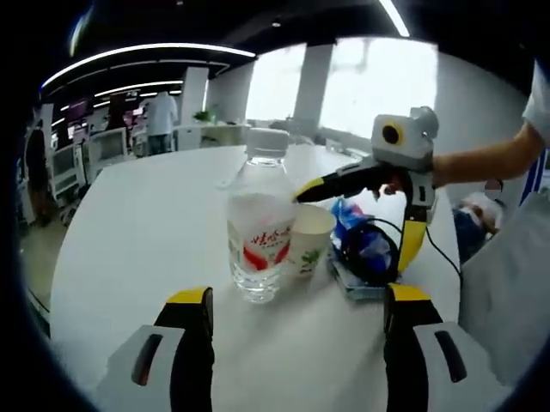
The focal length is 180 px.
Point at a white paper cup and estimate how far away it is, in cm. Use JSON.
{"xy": [308, 242], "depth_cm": 18.8}
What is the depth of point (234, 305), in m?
0.175
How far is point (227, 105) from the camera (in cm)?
438.8
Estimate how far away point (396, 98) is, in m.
1.844
